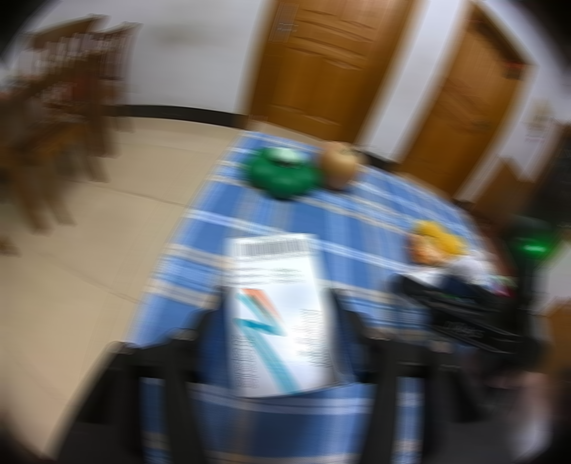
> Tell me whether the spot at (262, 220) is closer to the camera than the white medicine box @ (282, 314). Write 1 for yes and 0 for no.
0
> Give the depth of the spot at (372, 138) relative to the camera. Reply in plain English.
Depth: 155.2cm.
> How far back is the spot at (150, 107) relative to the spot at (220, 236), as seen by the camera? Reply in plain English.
By about 122.7cm.
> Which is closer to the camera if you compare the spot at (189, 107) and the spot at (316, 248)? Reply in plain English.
That would be the spot at (316, 248).
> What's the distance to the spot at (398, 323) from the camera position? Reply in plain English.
18.0cm.
